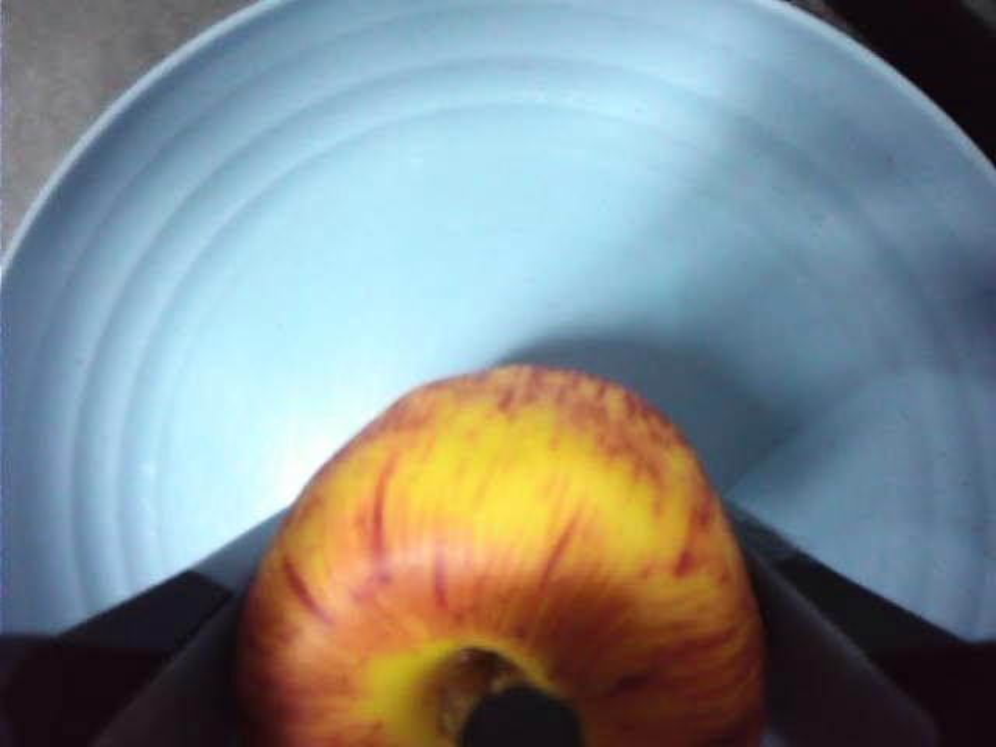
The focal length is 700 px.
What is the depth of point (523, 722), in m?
0.06
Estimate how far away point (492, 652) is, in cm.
7.8
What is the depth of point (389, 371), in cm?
13.9
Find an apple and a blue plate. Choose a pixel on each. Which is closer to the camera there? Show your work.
Apple: at (498, 545), depth ≈ 7.2 cm
Blue plate: at (466, 201), depth ≈ 13.6 cm
Comparison: 7.2 < 13.6
Answer: apple
